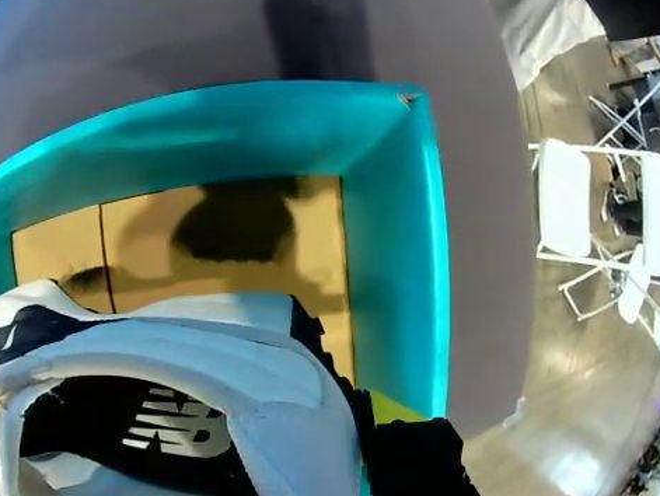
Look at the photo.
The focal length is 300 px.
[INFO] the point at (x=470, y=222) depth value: 274 millimeters
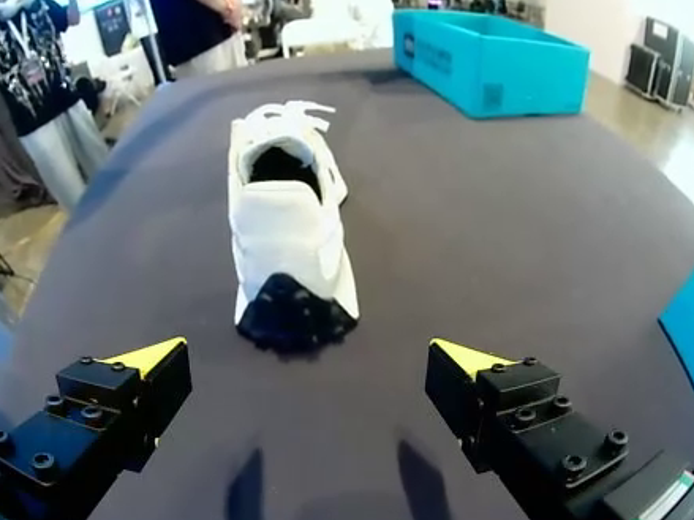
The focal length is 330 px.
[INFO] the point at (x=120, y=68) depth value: 3005 millimeters
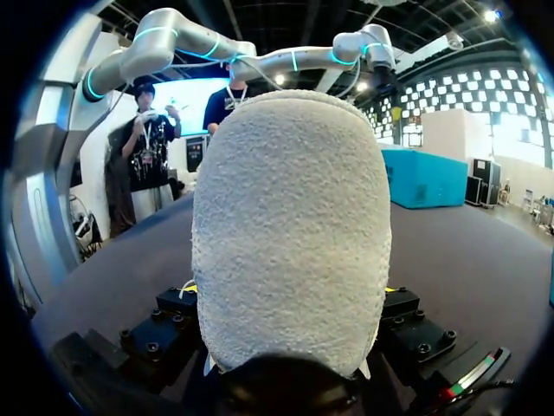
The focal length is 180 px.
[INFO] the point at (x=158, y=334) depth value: 44 millimeters
